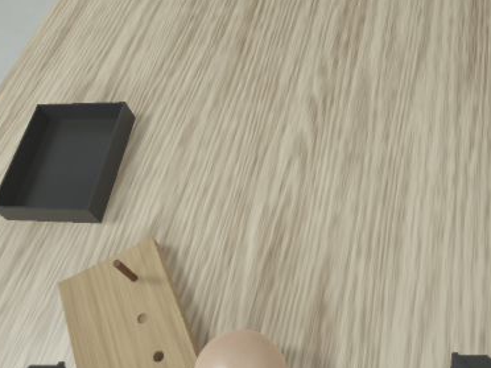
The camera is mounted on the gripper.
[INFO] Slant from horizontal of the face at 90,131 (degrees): 0
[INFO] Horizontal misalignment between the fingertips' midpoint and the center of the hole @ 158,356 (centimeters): 14
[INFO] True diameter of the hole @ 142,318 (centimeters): 1
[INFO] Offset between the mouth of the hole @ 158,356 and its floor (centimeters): 1
